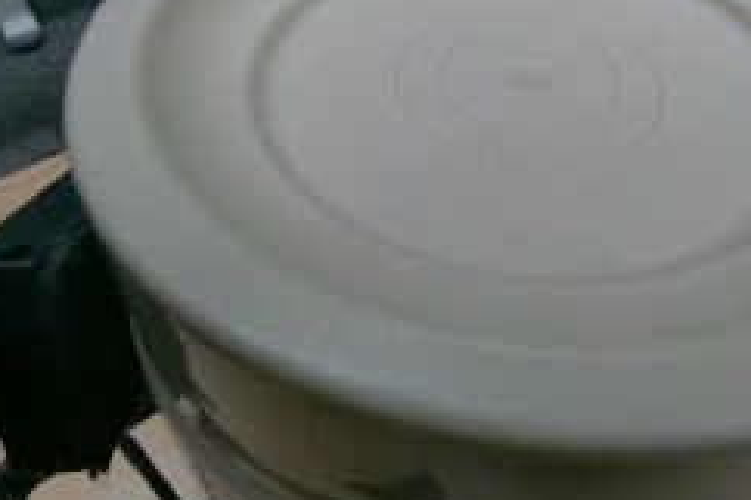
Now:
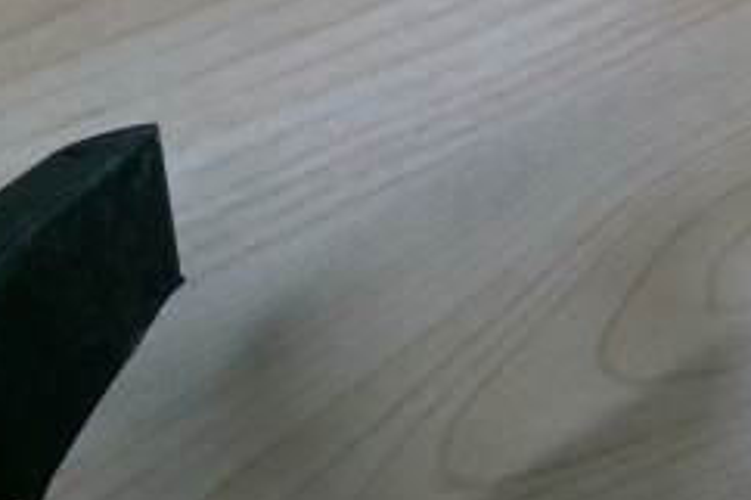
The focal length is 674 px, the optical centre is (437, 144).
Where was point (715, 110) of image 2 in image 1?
out of view
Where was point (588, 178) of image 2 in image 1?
out of view
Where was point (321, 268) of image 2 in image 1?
out of view
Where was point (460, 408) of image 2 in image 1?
out of view
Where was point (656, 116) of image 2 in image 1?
out of view
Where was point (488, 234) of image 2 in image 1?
out of view
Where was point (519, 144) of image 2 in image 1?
out of view
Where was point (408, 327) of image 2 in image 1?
out of view
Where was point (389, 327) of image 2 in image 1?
out of view
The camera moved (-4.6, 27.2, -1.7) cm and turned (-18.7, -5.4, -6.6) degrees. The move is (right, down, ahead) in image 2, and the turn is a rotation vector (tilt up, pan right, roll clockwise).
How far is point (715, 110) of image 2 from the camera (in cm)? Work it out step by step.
Match in image 1: out of view, so can't triangulate
Depth by eye ≈ 12.7 cm
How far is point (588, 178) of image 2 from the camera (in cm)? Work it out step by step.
Match in image 1: out of view, so can't triangulate
Depth by eye ≈ 12.0 cm
